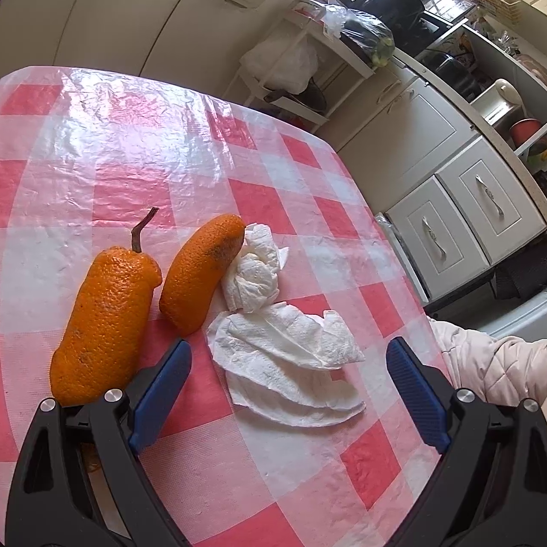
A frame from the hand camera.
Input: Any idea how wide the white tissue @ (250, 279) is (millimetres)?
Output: 29 millimetres
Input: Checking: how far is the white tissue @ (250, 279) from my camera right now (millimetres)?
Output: 151 millimetres
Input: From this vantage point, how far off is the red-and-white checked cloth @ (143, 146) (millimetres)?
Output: 168 millimetres
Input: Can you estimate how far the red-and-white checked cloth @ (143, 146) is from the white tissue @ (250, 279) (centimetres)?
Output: 13.8 centimetres
